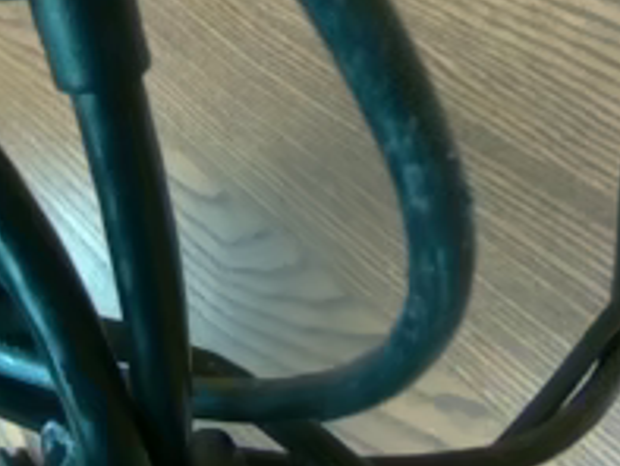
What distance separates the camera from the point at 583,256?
1.278 feet

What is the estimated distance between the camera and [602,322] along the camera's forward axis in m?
0.37

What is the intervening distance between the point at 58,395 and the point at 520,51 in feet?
1.19

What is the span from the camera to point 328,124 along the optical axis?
0.48 m

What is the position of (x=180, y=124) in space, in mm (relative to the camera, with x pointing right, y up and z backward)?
(-72, 60, -558)

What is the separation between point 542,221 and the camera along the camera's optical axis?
15.86 inches

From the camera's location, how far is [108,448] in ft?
0.27

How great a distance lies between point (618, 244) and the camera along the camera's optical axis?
0.38 metres

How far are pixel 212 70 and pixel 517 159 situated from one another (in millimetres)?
196

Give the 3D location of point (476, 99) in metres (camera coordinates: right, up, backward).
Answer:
(0.067, 0.056, -0.430)

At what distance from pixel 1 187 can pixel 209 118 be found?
1.542ft

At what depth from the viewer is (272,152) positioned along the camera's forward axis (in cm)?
50.6

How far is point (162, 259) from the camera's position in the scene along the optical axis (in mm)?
82

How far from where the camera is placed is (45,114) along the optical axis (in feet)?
2.15

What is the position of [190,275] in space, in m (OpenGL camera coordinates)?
(-0.063, -0.021, -0.533)

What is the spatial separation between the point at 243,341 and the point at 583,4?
0.718 ft

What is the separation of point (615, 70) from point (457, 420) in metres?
0.14

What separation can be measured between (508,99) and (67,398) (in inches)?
14.12
